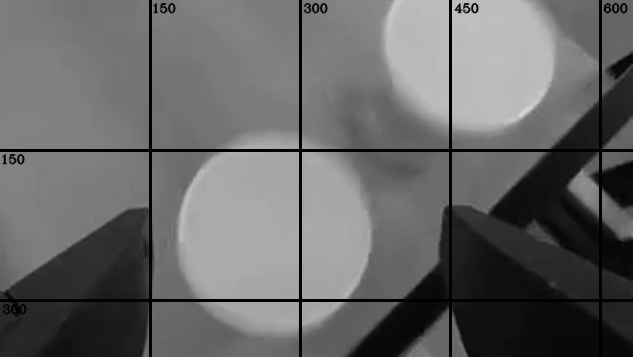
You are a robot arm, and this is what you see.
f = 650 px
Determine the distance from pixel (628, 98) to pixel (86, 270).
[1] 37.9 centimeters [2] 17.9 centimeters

[2]

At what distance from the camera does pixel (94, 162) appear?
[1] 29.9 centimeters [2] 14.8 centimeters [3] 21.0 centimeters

[3]

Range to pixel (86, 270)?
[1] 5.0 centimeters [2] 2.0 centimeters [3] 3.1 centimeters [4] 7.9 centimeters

[4]

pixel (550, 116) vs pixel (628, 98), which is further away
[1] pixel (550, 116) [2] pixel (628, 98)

[1]

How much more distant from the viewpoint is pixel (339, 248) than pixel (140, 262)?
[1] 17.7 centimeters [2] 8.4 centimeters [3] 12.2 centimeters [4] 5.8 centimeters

[4]

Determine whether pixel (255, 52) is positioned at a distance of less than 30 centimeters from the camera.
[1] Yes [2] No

[1]

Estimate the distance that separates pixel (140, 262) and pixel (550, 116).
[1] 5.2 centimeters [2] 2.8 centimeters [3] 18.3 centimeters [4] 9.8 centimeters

[3]

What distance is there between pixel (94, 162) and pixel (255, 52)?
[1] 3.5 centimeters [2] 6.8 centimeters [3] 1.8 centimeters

[2]

